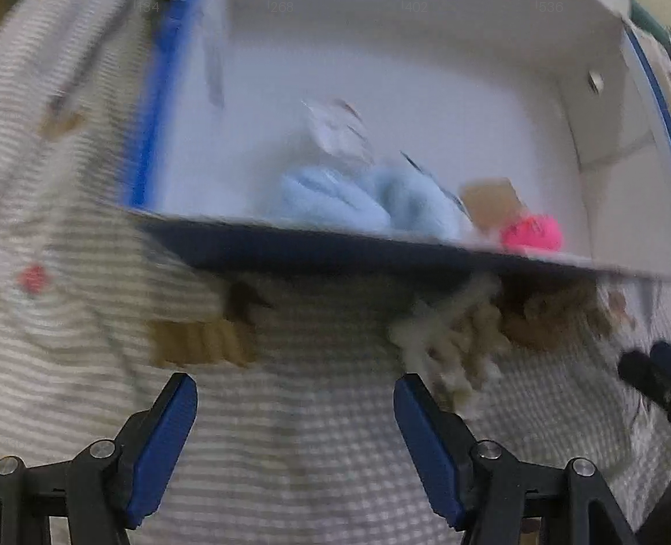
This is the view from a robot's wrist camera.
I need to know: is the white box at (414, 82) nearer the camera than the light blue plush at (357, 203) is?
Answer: nope
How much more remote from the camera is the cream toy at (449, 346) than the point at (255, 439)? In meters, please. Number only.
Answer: 0.030
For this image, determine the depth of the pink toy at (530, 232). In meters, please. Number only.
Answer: 0.217
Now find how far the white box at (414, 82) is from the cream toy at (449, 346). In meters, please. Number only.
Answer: 0.196
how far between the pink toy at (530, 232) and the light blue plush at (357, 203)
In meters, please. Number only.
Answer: 0.139
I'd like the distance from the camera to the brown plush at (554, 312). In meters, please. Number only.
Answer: 0.225
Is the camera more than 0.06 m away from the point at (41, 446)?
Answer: yep
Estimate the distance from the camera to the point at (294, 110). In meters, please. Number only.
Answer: 0.220
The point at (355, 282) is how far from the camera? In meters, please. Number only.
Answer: 0.201
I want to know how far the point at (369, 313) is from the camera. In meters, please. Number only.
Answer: 0.198
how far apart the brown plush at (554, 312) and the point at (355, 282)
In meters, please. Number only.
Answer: 0.154
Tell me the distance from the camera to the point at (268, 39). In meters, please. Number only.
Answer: 0.224
